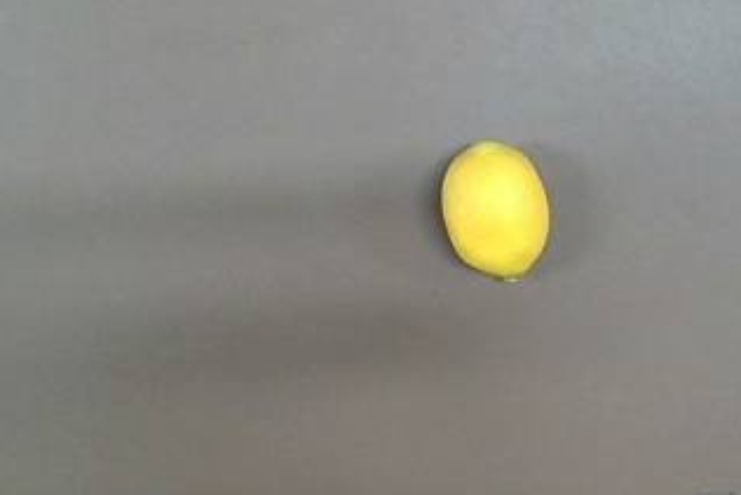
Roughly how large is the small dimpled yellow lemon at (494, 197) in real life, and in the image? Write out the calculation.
Real size ≈ 8.4 cm
Edges: (494, 141), (494, 277)
Size in the image = 277 − 141 = 136 px
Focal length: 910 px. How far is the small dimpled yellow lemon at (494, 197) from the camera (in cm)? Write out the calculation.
Depth = focal length × real size ÷ size in the image = 910 × 8.4 ÷ 136 = 56.2 cm
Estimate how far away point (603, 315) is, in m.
0.602
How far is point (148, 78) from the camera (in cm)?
58.7
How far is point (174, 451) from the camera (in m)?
0.618
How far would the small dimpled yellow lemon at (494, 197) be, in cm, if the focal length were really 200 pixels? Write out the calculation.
Depth = focal length × real size ÷ size in the image = 200 × 8.4 ÷ 136 = 12.4 cm
